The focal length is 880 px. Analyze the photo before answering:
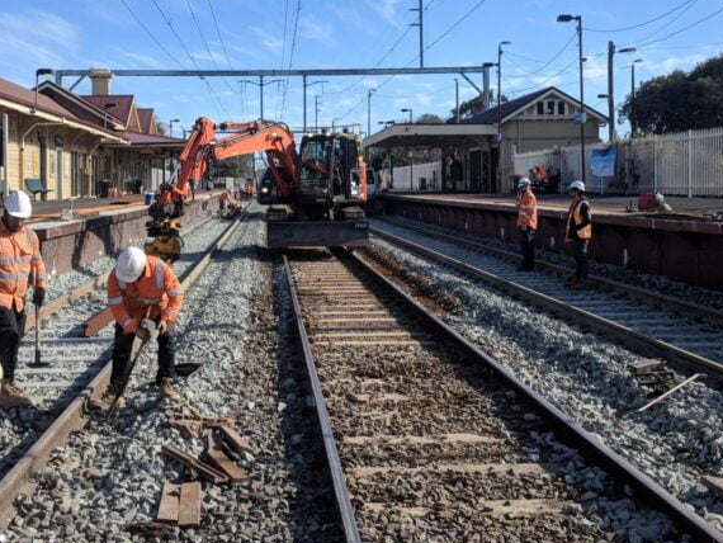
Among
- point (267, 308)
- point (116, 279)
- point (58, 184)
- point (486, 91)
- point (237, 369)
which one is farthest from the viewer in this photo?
point (486, 91)

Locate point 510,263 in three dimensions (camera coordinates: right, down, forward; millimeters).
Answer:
(3152, -199, 19064)

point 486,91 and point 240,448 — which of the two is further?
point 486,91

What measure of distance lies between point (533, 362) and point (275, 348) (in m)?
2.84

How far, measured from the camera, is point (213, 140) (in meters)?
19.3

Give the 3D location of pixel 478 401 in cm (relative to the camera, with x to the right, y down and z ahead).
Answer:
(98, 108, 763)

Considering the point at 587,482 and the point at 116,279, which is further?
the point at 116,279

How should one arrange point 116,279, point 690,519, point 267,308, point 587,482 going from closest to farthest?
point 690,519, point 587,482, point 116,279, point 267,308

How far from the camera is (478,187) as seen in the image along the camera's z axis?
52476 mm

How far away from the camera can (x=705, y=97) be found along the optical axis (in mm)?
60722

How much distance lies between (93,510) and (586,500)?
2.87 meters

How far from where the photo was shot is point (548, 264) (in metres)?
17.8

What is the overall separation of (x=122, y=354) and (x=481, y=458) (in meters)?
3.06

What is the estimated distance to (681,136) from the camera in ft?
87.8

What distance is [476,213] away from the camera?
28.3 metres

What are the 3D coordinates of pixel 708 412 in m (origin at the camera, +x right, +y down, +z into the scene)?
(2.67, 1.08, 7.15)

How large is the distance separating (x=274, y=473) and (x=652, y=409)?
3283 mm

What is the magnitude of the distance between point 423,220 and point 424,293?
24228mm

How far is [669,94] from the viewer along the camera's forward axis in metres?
66.2

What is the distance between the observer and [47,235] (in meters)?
14.1

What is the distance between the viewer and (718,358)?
929cm

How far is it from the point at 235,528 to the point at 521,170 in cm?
3961

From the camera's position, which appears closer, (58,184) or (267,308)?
(267,308)
